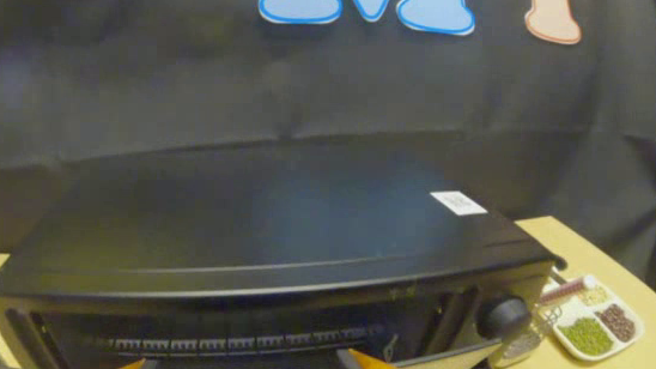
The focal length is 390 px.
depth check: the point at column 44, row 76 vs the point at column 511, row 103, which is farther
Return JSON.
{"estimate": "point at column 511, row 103"}
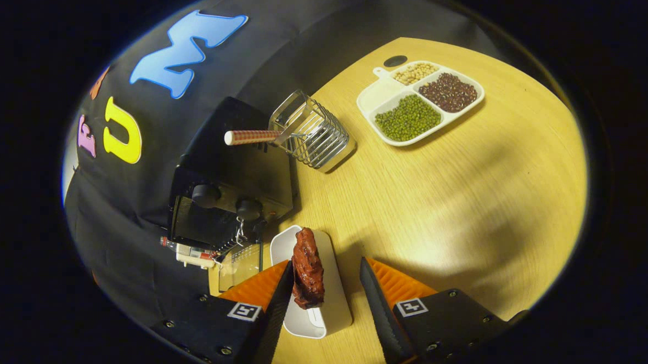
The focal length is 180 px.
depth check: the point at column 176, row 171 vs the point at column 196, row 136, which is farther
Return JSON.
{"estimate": "point at column 196, row 136"}
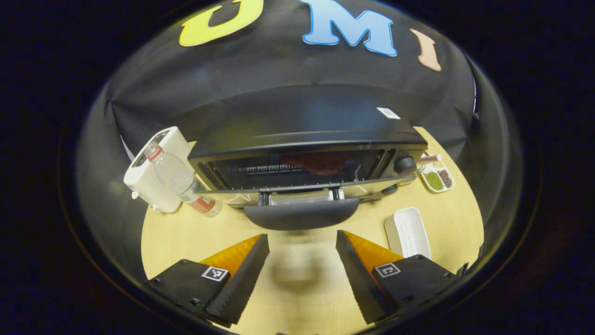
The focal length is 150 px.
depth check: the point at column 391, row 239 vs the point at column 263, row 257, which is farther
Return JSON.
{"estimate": "point at column 391, row 239"}
